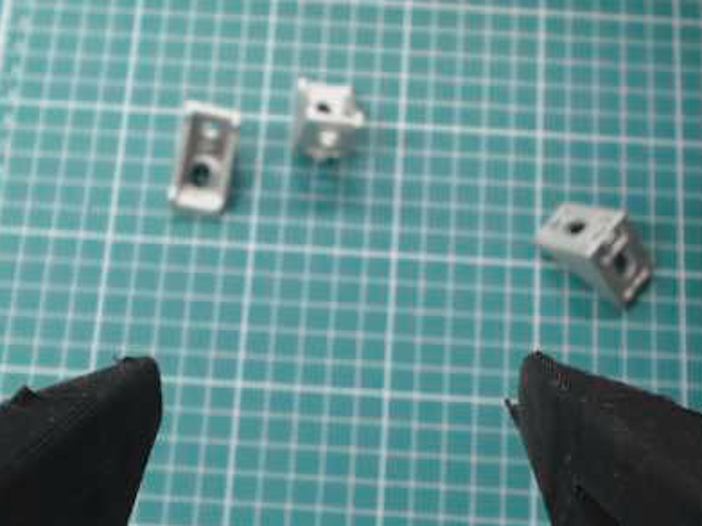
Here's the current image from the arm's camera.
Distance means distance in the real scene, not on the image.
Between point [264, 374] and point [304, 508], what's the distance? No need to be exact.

2 in

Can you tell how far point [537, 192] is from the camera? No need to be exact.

16 in

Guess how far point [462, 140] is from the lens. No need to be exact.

17 in

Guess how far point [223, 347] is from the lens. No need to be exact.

15 in

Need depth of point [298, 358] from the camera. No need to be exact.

15 in

